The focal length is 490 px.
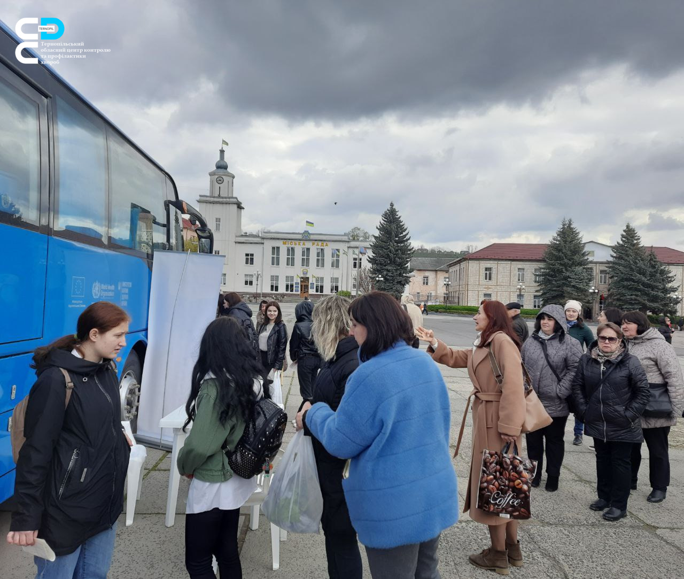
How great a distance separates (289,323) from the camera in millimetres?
28531

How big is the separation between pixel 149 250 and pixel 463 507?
15.3 ft

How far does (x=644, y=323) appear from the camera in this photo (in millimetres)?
5000

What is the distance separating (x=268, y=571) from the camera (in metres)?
3.31

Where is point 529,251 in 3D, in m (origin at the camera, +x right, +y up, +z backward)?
(27.43, 5.62, -71.81)

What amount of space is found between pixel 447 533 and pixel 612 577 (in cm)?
117

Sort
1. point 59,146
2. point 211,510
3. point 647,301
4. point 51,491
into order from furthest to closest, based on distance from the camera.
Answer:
point 647,301, point 59,146, point 211,510, point 51,491

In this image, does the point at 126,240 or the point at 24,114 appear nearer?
the point at 24,114

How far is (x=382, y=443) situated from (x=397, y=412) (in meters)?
0.14

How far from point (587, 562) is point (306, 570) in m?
2.02

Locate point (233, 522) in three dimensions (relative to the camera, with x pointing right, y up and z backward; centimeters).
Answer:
(-57, -122, -258)

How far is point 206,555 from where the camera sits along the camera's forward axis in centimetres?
249

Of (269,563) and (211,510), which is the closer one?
(211,510)

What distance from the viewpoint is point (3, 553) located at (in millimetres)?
3379

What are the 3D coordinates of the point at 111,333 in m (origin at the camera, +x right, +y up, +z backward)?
(-1.08, -0.21, -2.31)

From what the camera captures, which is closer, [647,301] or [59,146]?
[59,146]

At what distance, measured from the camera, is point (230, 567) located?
2582 millimetres

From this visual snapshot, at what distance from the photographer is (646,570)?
347 cm

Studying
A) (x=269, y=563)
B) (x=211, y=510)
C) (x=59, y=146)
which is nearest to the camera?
(x=211, y=510)

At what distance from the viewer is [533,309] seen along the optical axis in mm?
61625

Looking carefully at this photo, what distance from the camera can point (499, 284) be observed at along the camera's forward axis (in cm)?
7069

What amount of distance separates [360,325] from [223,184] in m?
71.4

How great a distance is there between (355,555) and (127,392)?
3.99 m
